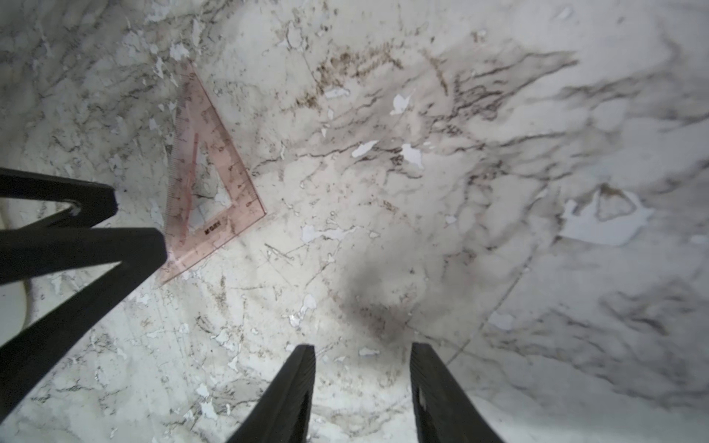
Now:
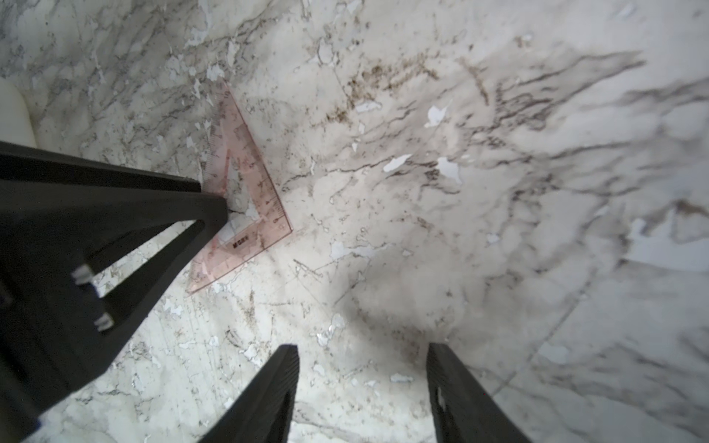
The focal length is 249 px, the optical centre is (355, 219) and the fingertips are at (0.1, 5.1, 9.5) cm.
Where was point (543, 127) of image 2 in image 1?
[494, 118]
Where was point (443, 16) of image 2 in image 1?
[407, 7]
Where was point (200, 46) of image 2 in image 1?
[162, 22]
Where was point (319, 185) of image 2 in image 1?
[289, 170]
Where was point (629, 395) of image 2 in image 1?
[560, 352]
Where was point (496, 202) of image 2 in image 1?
[453, 186]
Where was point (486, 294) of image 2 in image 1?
[444, 270]
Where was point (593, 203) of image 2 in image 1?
[535, 187]
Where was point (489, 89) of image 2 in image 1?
[448, 81]
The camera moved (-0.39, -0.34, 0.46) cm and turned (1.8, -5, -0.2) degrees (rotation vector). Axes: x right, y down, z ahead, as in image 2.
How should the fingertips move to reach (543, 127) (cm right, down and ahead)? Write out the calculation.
Same point in image 1: (494, 118)
Lens distortion: small
Without the rotation = (494, 118) rotated by (-1.8, 5, 0.2) degrees = (522, 122)
Disparity in x = 522 - 543 = -21 px
Pixels from centre = 522 - 355 = 167 px
Depth = (focal length * move right - pixels from centre * move ahead) / disparity = (249 * (-0.39) - 167 * 0.46) / (-21) = (-97.11 - 76.82) / (-21) = -173.93 / (-21) = 8.3 cm
Right of the camera: about 6.3 cm
Down from the camera: about -2.9 cm
From the fingertips = (right, down, depth) - fingertips = (6.3, -2.9, 8.3) - (0.1, 5.1, 9.5) = (6.2, -8.0, -1.2) cm
Would closing now pinch that exact spot? no
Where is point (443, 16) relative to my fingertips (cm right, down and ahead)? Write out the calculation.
Same point in image 1: (407, 7)
Lens distortion: small
Without the rotation = (407, 7) rotated by (-1.8, 5, 0.2) degrees = (429, 16)
Disparity in x = 429 - 443 = -14 px
Pixels from centre = 429 - 355 = 74 px
Depth = (focal length * move right - pixels from centre * move ahead) / disparity = (249 * (-0.39) - 74 * 0.46) / (-14) = (-97.11 - 34.04) / (-14) = -131.15 / (-14) = 9.4 cm
Right of the camera: about 3.3 cm
Down from the camera: about -7.2 cm
From the fingertips = (right, down, depth) - fingertips = (3.3, -7.2, 9.4) - (0.1, 5.1, 9.5) = (3.2, -12.3, -0.1) cm
Would closing now pinch that exact spot? no
